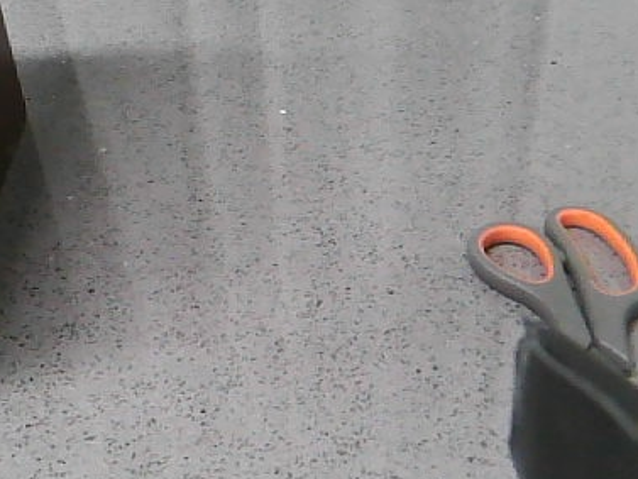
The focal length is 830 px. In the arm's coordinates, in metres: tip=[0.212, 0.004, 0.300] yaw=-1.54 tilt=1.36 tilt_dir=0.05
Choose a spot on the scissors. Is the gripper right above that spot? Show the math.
Scissors: at (571, 300)
Where the gripper would land: below the picture
Offset right in the picture ≈ 0.129 m
Offset up in the picture ≈ 0.195 m
Picture right, in the arm's axes = (cos(yaw), sin(yaw)) = (cos(-1.54), sin(-1.54)) = (0.031, -1.000)
Picture up, in the arm's axes = (-sin(yaw), cos(yaw)) = (1.000, 0.031)
Move = offset right · picture right + offset up · picture up = 0.129 · (0.031, -1.000) + 0.195 · (1.000, 0.031) = (0.199, -0.123) m
New position = tip + move = (0.212, 0.004) + (0.199, -0.123) = (0.411, -0.119) m
Distance to move = √(0.199² + (-0.123)²) = 0.234 m
Lined up (within 0.02 m)? 0.234 ≥ 0.02, so no
